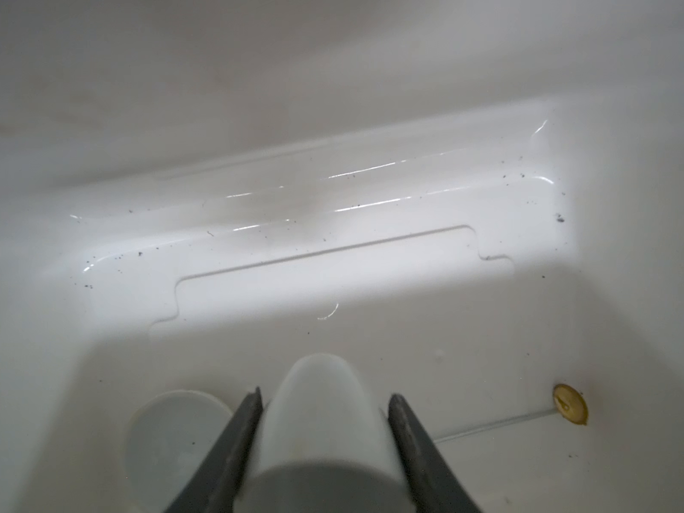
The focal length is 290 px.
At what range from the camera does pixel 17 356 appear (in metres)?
0.15

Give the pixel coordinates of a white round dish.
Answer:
(323, 449)

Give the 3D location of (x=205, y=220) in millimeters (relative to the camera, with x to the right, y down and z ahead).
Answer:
(-75, -18, 153)

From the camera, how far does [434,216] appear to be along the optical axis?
16.3cm

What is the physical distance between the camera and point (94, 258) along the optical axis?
149 millimetres

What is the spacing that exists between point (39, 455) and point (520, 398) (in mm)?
286

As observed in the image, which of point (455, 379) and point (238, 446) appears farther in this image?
point (455, 379)

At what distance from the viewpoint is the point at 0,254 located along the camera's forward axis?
0.14 m

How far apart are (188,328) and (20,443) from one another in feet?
0.39

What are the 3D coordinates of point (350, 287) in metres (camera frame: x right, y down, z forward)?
(0.004, 0.016, 0.165)

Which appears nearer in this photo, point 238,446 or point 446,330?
point 238,446

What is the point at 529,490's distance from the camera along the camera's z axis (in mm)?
190

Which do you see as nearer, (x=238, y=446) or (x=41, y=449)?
(x=238, y=446)

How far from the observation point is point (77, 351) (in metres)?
0.16

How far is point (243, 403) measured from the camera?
8.6 cm

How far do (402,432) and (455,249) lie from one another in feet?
0.37

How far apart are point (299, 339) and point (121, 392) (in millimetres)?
108

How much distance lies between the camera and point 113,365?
6.28 inches
